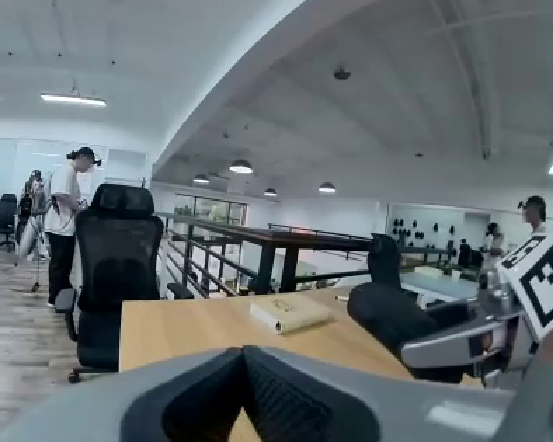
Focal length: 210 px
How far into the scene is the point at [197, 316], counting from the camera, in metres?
0.549 m
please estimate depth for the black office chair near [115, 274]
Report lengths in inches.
38.2 in
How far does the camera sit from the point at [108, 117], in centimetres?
393.4 cm
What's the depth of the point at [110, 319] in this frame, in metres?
0.843 m
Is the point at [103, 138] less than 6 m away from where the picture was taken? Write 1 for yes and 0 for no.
1
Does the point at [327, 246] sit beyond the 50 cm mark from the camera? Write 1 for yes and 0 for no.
1
